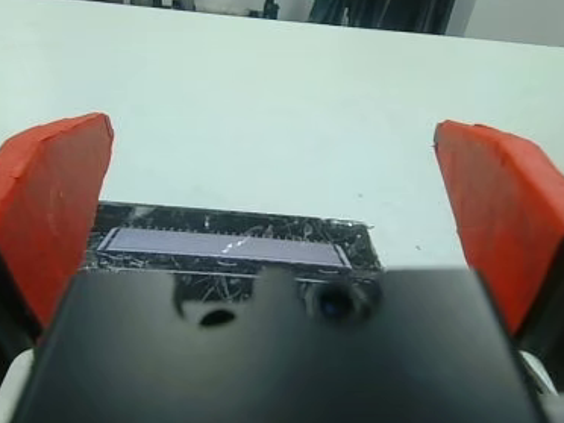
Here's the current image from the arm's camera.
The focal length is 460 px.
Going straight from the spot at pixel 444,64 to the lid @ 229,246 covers forty-one centimetres.
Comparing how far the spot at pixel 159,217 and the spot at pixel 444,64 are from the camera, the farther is the spot at pixel 444,64.
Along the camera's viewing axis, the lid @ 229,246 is seventeen centimetres out.
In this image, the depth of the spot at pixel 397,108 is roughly thirty-six centimetres.
